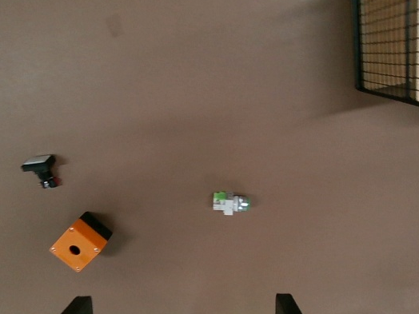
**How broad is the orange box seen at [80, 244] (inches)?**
3.9 in.

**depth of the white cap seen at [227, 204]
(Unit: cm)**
54.4 cm.

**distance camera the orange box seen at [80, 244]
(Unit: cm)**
57.2 cm.

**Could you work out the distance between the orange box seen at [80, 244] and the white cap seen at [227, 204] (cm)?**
28.2 cm.

